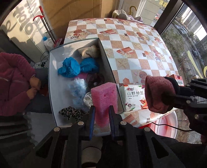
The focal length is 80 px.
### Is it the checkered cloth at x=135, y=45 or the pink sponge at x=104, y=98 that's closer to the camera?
The pink sponge.

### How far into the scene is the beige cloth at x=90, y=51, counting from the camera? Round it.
Around 29 centimeters.

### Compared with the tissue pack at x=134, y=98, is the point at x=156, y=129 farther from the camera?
Yes.

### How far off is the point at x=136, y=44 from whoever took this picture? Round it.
Around 40 centimeters.

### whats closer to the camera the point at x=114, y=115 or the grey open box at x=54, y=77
The point at x=114, y=115.

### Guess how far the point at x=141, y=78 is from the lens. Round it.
Around 34 centimeters.

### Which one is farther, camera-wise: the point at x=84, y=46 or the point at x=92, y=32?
The point at x=92, y=32.

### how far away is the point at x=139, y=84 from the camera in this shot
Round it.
Around 34 centimeters.

